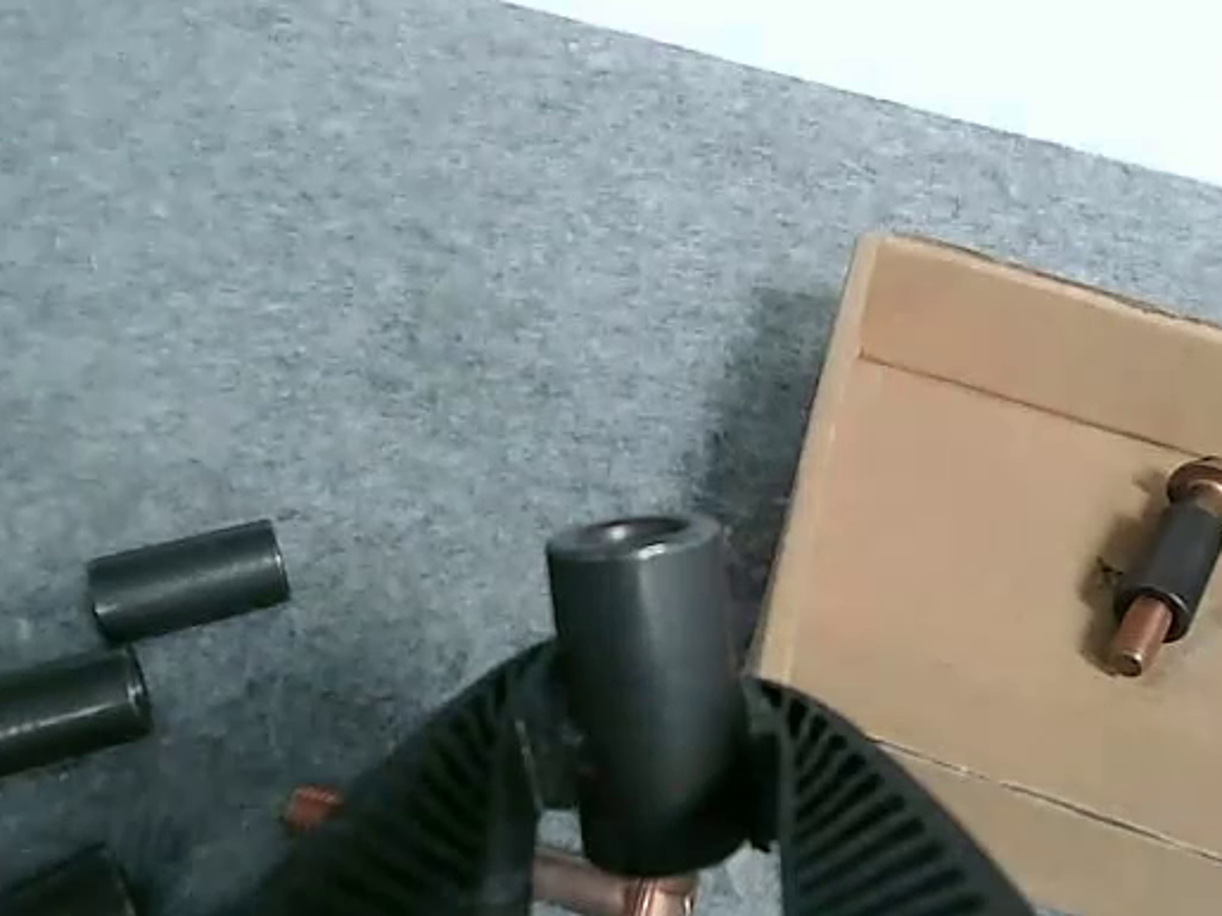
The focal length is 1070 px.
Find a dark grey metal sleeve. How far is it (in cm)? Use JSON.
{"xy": [634, 584], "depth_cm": 10.7}
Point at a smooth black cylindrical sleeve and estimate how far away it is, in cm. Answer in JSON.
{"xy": [198, 580], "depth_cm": 20.6}
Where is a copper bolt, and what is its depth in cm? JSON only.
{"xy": [646, 907], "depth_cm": 18.8}
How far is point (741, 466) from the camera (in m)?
0.272
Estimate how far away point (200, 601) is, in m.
0.207
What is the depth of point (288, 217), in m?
0.306
